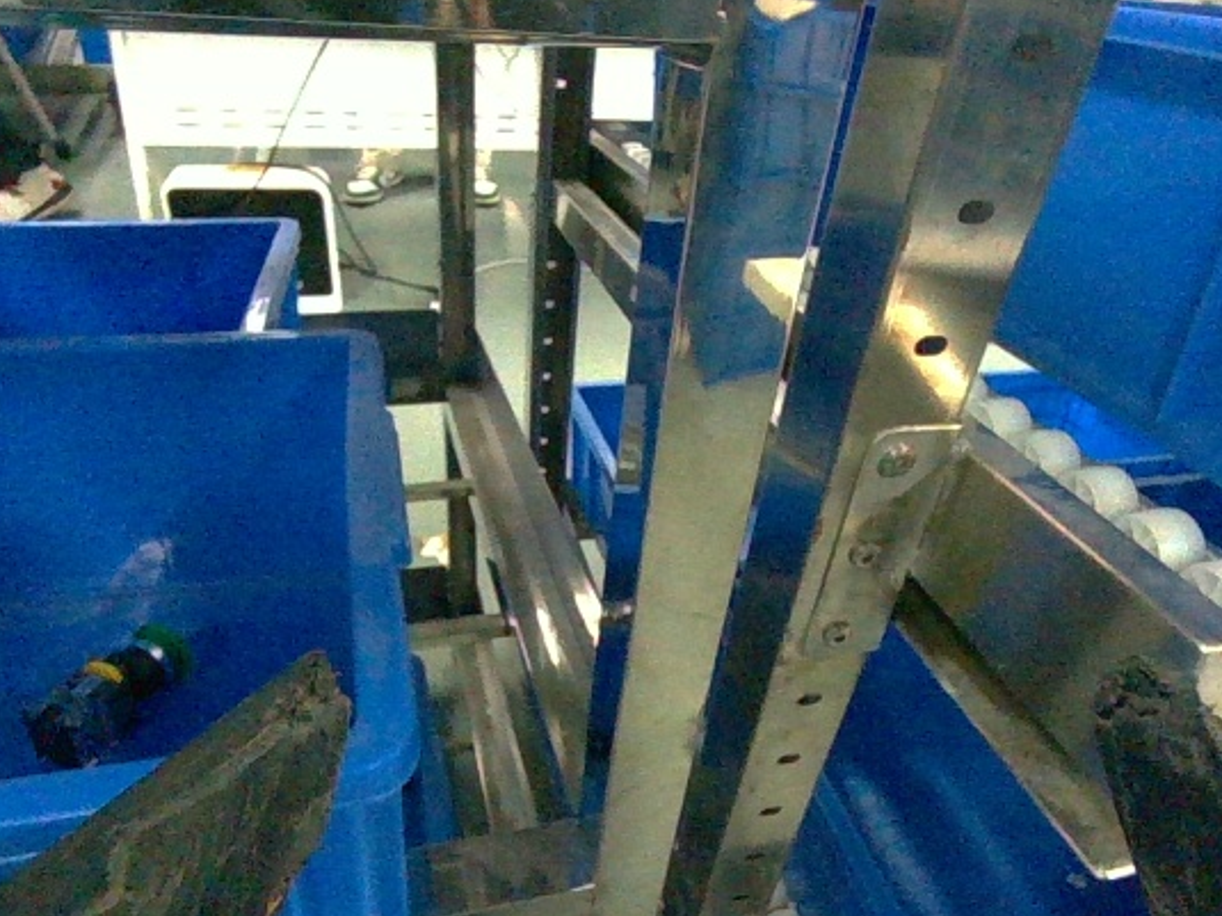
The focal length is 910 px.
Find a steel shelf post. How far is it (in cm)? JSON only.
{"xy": [850, 437], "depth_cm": 34.5}
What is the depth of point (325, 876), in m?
0.29
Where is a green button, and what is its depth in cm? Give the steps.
Position in the image: (108, 695)
Edges: (85, 666), (134, 727)
Size in pixels = sqrt((134 - 85)**2 + (727 - 666)**2) = 78 px
Physical size ~ 4.1 cm
Depth = focal length * physical size / size in pixels = 910 * 4.1 / 78 = 47.8 cm
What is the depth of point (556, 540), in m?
0.73
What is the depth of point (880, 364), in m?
0.33
